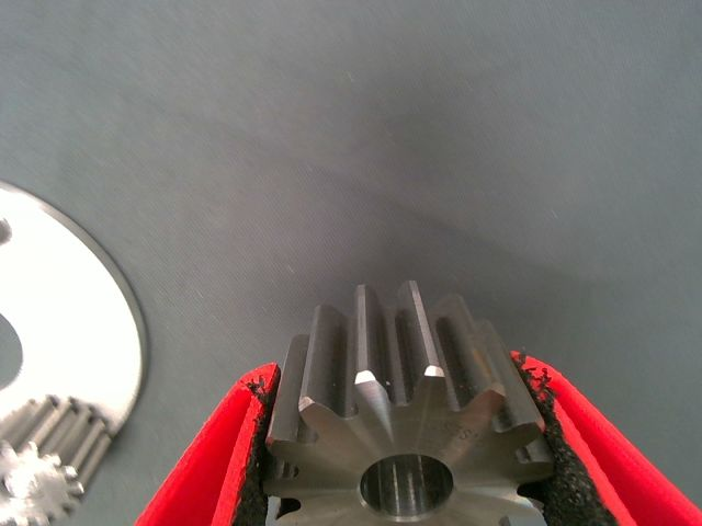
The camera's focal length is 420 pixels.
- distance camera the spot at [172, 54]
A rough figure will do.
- approx. 6 inches
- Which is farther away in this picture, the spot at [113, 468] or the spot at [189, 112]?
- the spot at [113, 468]
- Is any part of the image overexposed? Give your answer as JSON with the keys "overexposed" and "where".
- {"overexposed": true, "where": "the flat disc at the left edge, which looks washed out to white"}
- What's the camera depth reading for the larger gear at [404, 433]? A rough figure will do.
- approx. 3 inches
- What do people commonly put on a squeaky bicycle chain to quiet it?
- Chain lubricant or oil
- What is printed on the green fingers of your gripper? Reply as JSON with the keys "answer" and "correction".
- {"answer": null, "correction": "The gripper fingers are red with dark inner pads, not green, and no printing is visible on them."}
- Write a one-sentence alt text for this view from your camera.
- A metal gear sits between two red gripper fingers above a grey surface, with a bright disc and another gear at the lower left.
